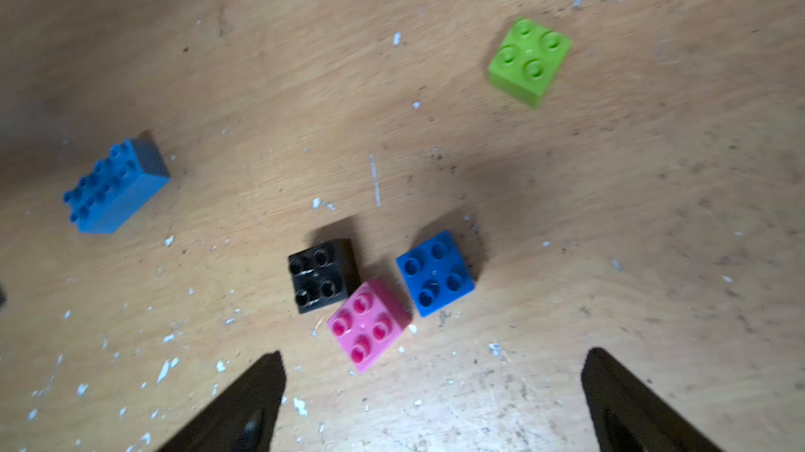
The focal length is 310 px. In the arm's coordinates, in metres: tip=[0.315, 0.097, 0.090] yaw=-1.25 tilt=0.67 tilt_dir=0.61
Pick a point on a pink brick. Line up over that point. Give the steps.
Pink brick: pixel (369, 324)
Spot straight below the gripper: (458, 315)
Error right in the image ~ -0.044 m
Error up in the image ~ -0.003 m
Image right, in the arm's axes = (cos(yaw), sin(yaw)) = (cos(-1.25), sin(-1.25)) = (0.315, -0.949)
Image up, in the arm's axes = (-sin(yaw), cos(yaw)) = (0.949, 0.315)
Move = error right * image right + error up * image up = -0.044 * (0.315, -0.949) + (-0.003) * (0.949, 0.315) = (-0.017, 0.041) m
Target = tip + move = (0.315, 0.097) + (-0.017, 0.041) = (0.298, 0.138) m
Distance to move = sqrt((-0.017)**2 + 0.041**2) = 0.044 m
Lined up already (within 0.02 m)? 0.044 >= 0.02, so no
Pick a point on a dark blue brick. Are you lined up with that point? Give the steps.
Dark blue brick: pixel (435, 272)
Spot straight below the gripper: (458, 315)
Error right in the image ~ -0.009 m
Error up in the image ~ 0.022 m
Image right, in the arm's axes = (cos(yaw), sin(yaw)) = (cos(-1.25), sin(-1.25)) = (0.315, -0.949)
Image up, in the arm's axes = (-sin(yaw), cos(yaw)) = (0.949, 0.315)
Move = error right * image right + error up * image up = -0.009 * (0.315, -0.949) + 0.022 * (0.949, 0.315) = (0.018, 0.015) m
Target = tip + move = (0.315, 0.097) + (0.018, 0.015) = (0.333, 0.112) m
Distance to move = sqrt(0.018**2 + 0.015**2) = 0.023 m
Lined up (within 0.02 m)? 0.023 >= 0.02, so no
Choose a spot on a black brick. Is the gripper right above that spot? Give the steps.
Black brick: pixel (322, 275)
Spot straight below the gripper: (458, 315)
Error right in the image ~ -0.073 m
Error up in the image ~ 0.019 m
Image right, in the arm's axes = (cos(yaw), sin(yaw)) = (cos(-1.25), sin(-1.25)) = (0.315, -0.949)
Image up, in the arm's axes = (-sin(yaw), cos(yaw)) = (0.949, 0.315)
Move = error right * image right + error up * image up = -0.073 * (0.315, -0.949) + 0.019 * (0.949, 0.315) = (-0.005, 0.075) m
Target = tip + move = (0.315, 0.097) + (-0.005, 0.075) = (0.310, 0.172) m
Distance to move = sqrt((-0.005)**2 + 0.075**2) = 0.075 m
Lined up (within 0.02 m)? 0.075 >= 0.02, so no
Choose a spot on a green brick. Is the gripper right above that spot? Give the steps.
Green brick: pixel (530, 62)
Spot straight below the gripper: (458, 315)
Error right in the image ~ 0.041 m
Error up in the image ~ 0.120 m
Image right, in the arm's axes = (cos(yaw), sin(yaw)) = (cos(-1.25), sin(-1.25)) = (0.315, -0.949)
Image up, in the arm's axes = (-sin(yaw), cos(yaw)) = (0.949, 0.315)
Move = error right * image right + error up * image up = 0.041 * (0.315, -0.949) + 0.120 * (0.949, 0.315) = (0.127, -0.001) m
Target = tip + move = (0.315, 0.097) + (0.127, -0.001) = (0.442, 0.096) m
Distance to move = sqrt(0.127**2 + (-0.001)**2) = 0.127 m
Lined up (within 0.02 m)? 0.127 >= 0.02, so no
